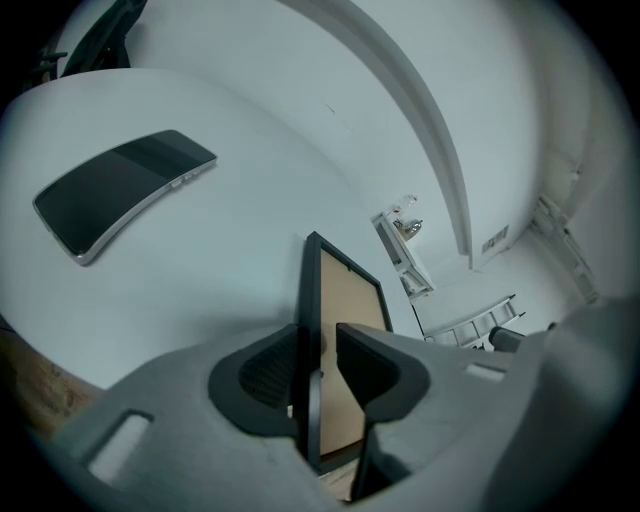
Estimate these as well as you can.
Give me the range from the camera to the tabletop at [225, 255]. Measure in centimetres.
I'd say 9.6 cm.
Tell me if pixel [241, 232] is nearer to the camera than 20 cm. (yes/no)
yes
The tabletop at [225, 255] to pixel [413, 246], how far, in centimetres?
Close to 196.2 cm.
